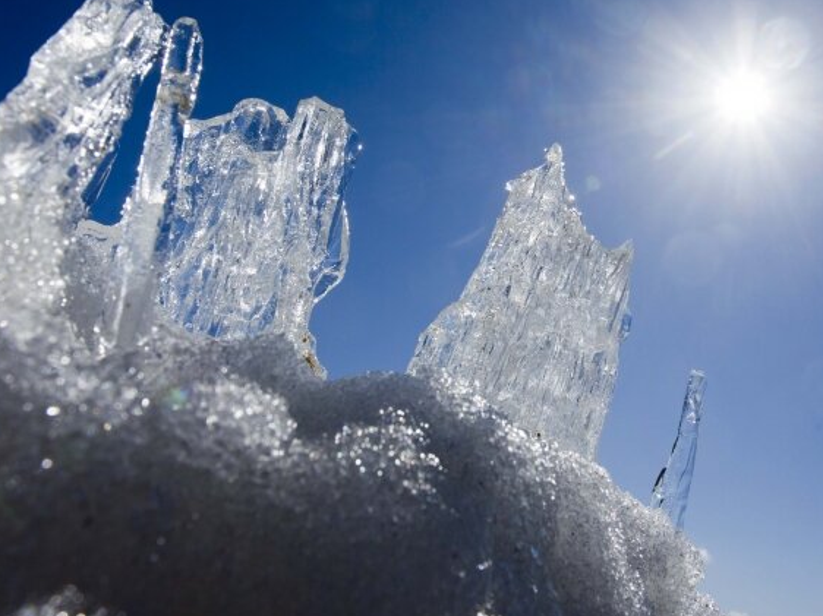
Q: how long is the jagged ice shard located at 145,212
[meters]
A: 0.150 m
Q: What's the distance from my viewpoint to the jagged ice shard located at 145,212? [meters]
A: 0.398 m
